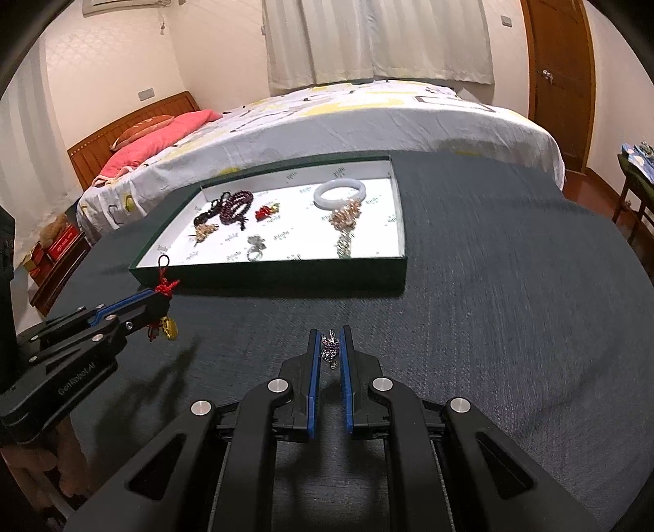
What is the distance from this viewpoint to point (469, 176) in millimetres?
329

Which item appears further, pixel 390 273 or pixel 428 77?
pixel 428 77

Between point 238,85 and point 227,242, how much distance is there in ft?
6.815

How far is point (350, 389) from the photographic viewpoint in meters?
0.077

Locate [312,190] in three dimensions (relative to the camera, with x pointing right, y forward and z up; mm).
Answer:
(-25, 343, 119)

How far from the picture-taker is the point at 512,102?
3.883 feet

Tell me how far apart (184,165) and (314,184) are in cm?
52.2

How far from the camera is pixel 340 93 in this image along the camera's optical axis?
881 mm

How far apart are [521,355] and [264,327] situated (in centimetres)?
20.0

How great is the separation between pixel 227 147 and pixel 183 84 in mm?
2020

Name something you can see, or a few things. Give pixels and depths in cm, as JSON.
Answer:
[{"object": "tray", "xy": [266, 276], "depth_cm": 21.0}]

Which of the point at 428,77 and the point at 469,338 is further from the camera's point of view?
the point at 428,77

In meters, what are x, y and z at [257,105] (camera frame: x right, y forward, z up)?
(-0.471, 1.303, 1.091)

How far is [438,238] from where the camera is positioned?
0.232m

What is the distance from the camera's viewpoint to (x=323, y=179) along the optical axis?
35.0 centimetres

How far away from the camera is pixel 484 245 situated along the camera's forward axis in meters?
0.215

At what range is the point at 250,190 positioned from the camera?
377 millimetres

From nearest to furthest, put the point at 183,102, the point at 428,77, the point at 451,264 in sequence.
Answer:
the point at 451,264
the point at 428,77
the point at 183,102
